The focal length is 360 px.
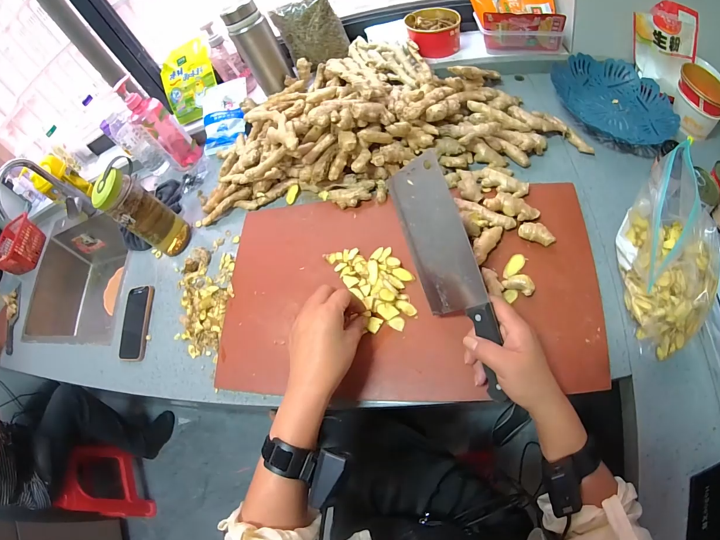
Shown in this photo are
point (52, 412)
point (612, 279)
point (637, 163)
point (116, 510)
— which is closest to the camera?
point (612, 279)

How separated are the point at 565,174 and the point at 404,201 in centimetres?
28.2

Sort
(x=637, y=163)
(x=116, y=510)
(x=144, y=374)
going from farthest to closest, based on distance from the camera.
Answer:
(x=116, y=510) → (x=144, y=374) → (x=637, y=163)

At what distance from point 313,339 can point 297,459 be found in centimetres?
12.9

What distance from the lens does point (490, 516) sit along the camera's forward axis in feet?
1.392

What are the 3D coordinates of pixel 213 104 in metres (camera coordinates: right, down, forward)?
(-0.332, -0.382, 0.713)

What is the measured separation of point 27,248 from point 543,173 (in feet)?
4.939

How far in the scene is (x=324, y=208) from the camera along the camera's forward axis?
1.834 ft

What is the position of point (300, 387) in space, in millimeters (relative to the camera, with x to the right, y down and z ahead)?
(-62, 122, 356)

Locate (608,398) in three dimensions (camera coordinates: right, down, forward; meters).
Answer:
(0.331, 0.167, 0.370)

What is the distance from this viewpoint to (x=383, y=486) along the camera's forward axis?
0.479m

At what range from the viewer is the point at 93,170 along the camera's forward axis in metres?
0.902

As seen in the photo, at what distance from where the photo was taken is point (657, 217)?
0.275 metres

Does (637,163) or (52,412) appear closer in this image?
(637,163)

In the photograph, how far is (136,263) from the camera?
0.665m

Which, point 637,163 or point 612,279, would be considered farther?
point 637,163

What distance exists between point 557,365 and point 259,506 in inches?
14.38

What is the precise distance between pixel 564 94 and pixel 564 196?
25.6 centimetres

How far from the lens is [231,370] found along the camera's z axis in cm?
48.3

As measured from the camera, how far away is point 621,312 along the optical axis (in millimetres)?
379

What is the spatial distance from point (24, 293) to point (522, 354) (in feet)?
4.754

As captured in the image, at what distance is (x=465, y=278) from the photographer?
375mm

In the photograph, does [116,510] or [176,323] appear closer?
[176,323]
